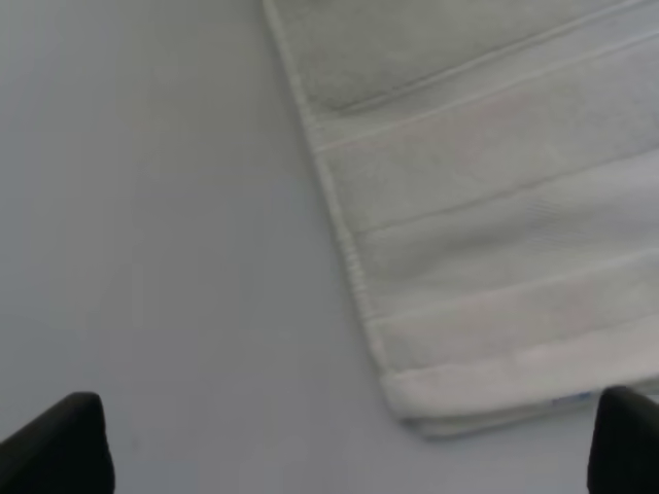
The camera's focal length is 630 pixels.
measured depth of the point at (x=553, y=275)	20.0 cm.
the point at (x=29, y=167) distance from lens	22.4 cm.
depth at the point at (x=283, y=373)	22.6 cm.
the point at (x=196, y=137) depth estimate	21.1 cm.
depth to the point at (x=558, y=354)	20.4 cm.
